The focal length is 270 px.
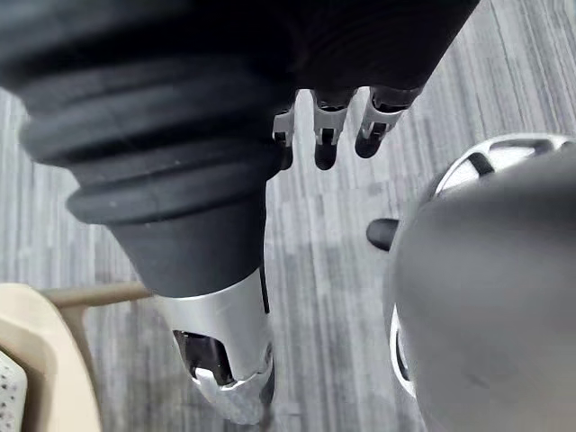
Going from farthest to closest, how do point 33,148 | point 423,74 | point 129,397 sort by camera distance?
point 129,397
point 423,74
point 33,148

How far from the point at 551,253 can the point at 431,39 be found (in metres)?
0.072

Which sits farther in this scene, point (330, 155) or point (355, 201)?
point (355, 201)

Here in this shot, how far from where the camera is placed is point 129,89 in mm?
41

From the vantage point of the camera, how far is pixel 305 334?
61.4 cm

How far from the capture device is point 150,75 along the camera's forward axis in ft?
0.134

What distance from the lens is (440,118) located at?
56.1 cm

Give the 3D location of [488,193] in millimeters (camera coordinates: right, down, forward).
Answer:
(81, -13, 105)

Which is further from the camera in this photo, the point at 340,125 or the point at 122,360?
the point at 122,360

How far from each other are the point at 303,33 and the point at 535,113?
68.5cm

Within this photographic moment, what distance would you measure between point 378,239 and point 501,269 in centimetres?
47.0

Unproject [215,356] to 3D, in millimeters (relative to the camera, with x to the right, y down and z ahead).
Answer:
(-17, 34, 71)

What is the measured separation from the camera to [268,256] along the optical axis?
26.37 inches

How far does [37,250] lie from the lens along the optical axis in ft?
3.405

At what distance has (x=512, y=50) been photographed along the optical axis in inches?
20.89

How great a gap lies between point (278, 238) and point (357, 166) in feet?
0.818

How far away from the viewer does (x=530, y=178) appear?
0.318 ft

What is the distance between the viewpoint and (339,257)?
0.603 metres

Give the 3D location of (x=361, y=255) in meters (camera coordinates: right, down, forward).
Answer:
(0.175, 0.062, 0.587)

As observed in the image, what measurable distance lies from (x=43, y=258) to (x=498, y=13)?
5.019ft

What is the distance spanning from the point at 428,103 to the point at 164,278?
2.203 feet

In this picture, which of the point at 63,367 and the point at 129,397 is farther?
the point at 129,397

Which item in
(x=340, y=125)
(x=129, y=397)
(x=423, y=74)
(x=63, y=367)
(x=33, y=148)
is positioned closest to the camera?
(x=33, y=148)
